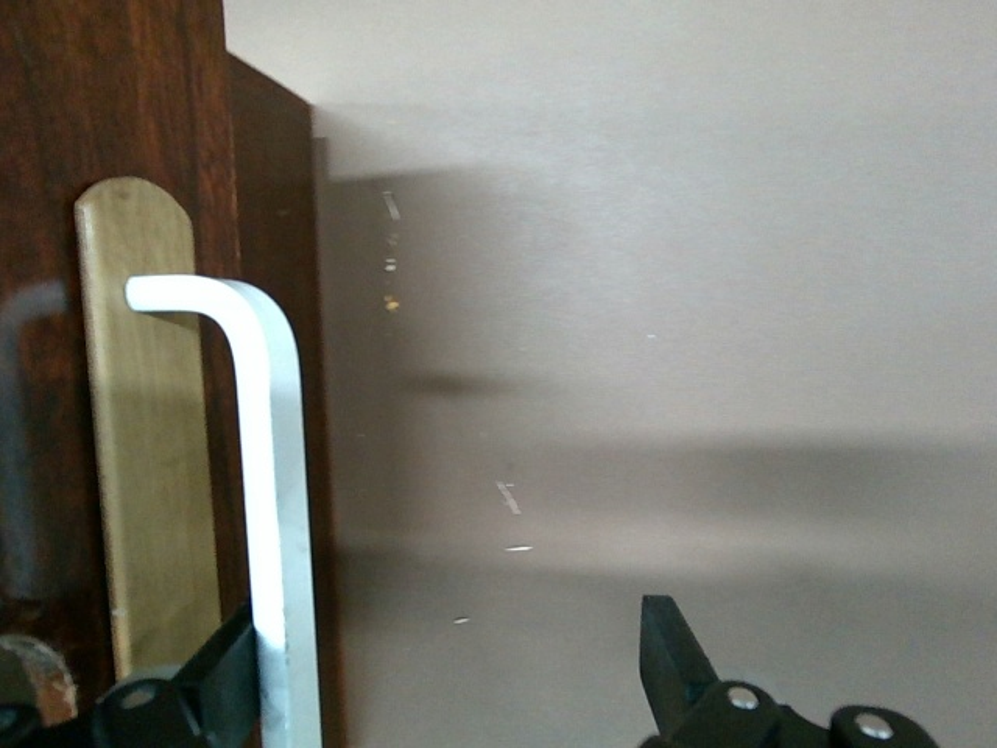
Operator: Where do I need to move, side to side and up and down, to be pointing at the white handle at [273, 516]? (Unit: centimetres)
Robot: 3.7cm to the left, 3.8cm up.
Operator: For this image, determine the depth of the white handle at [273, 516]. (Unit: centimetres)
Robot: ~12.4cm.
